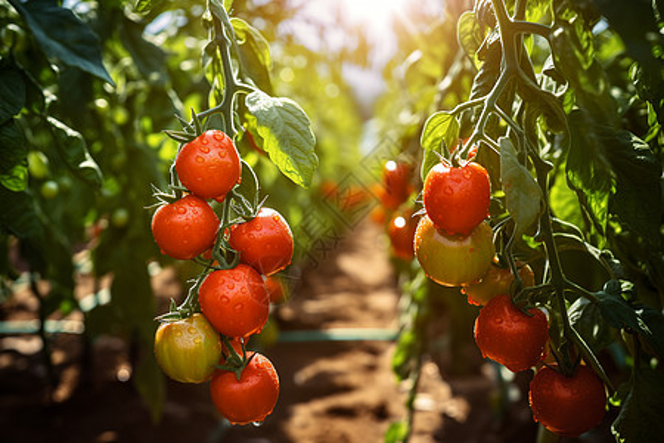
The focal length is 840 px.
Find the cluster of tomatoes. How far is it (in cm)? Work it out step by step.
Location: (220, 284)
Opposite edges: (208, 130), (232, 423)
Apparent size = sqrt((232 - 208)^2 + (423 - 130)^2) = 294 px
Actual size ≈ 18.8 cm
Depth = focal length * actual size / apparent size = 840 * 18.8 / 294 = 53.7 cm
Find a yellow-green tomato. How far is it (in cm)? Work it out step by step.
Location: (453, 253)
Opposite edges: (415, 247), (492, 259)
Apparent size = sqrt((492 - 415)^2 + (259 - 247)^2) = 78 px
Actual size ≈ 5.0 cm
Depth = focal length * actual size / apparent size = 840 * 5.0 / 78 = 53.8 cm
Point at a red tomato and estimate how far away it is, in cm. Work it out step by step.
Location: (567, 400)
Opposite edges: (528, 393), (605, 408)
Apparent size = sqrt((605 - 528)^2 + (408 - 393)^2) = 78 px
Actual size ≈ 5.1 cm
Depth = focal length * actual size / apparent size = 840 * 5.1 / 78 = 54.9 cm
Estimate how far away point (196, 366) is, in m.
0.540
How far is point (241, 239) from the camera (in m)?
0.543
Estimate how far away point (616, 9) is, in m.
0.443
